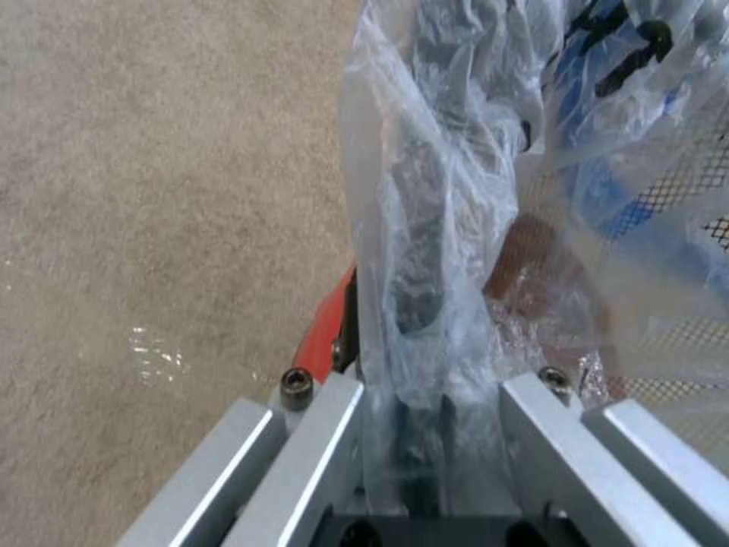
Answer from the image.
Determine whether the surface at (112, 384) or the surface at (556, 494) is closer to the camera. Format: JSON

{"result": "surface at (556, 494)"}

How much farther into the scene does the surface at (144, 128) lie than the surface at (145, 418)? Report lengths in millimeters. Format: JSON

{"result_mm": 104}

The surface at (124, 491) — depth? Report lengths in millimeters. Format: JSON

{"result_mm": 309}

